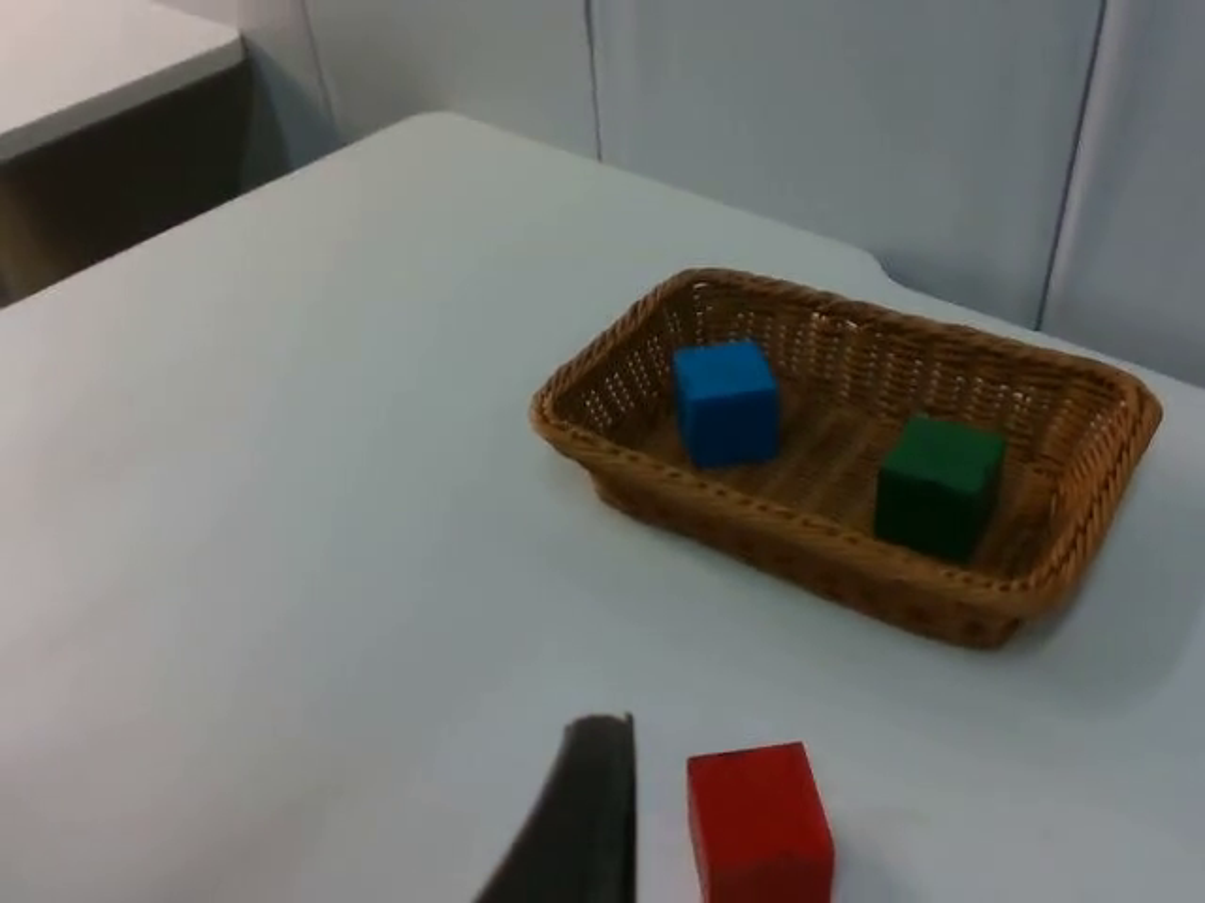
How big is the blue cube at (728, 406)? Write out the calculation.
Real span ≈ 6.9 cm
Edges: (721, 346), (735, 465)
Apparent span = sqrt((735 - 721)^2 + (465 - 346)^2) = 120 px
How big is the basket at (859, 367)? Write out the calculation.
Real span ≈ 29.5 cm
Edges: (595, 339), (1104, 535)
Apparent span = sqrt((1104 - 595)^2 + (535 - 339)^2) = 545 px
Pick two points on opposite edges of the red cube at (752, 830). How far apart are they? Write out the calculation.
Real span ≈ 5.1 cm
Edges: (692, 839), (825, 820)
Apparent span = sqrt((825 - 692)^2 + (839 - 820)^2) = 134 px
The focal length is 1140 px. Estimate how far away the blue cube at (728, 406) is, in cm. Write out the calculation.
Depth = focal length * real span / apparent span = 1140 * 6.9 / 120 = 65.5 cm
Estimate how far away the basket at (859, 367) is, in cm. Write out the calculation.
Depth = focal length * real span / apparent span = 1140 * 29.5 / 545 = 61.7 cm
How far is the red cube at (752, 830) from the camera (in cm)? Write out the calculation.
Depth = focal length * real span / apparent span = 1140 * 5.1 / 134 = 43.4 cm
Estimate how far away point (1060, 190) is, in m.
0.727
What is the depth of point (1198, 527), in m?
0.614
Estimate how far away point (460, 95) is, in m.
1.073
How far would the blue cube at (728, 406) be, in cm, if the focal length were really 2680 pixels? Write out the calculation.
Depth = focal length * real span / apparent span = 2680 * 6.9 / 120 = 154.1 cm
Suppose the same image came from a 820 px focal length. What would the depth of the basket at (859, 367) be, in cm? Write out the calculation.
Depth = focal length * real span / apparent span = 820 * 29.5 / 545 = 44.4 cm
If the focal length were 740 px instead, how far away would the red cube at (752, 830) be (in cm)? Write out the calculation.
Depth = focal length * real span / apparent span = 740 * 5.1 / 134 = 28.2 cm
